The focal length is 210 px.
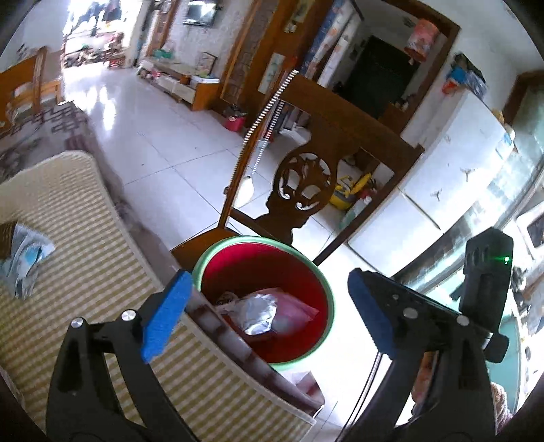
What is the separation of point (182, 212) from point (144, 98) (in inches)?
80.78

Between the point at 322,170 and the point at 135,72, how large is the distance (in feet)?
14.29

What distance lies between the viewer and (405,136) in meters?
1.41

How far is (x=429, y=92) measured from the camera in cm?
107.5

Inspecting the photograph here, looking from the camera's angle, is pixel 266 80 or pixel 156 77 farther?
pixel 156 77

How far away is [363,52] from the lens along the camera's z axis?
2534mm

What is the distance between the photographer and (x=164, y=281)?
7.67 inches

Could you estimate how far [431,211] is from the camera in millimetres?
1047

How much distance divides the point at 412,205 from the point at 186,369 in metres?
1.42

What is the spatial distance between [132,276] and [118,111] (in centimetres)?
248.8

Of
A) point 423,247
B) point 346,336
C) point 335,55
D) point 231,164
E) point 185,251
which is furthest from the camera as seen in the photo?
point 335,55

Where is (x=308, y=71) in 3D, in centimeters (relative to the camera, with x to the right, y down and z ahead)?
(44.1, -163.2, 196.3)

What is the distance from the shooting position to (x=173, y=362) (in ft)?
0.47

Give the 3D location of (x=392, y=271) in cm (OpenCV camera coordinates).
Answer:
(97.3, 46.3, 141.6)

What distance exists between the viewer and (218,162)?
166.5 cm

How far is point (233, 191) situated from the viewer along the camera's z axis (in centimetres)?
63.2

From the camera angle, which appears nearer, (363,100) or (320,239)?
(320,239)

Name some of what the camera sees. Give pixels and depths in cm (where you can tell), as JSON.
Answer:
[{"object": "crumpled silver foil wrapper", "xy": [258, 313]}, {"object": "carved dark wooden chair", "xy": [303, 184], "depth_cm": 55.7}, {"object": "crumpled blue-and-white wrapper", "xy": [24, 258]}, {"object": "pink plastic packet", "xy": [296, 311]}]
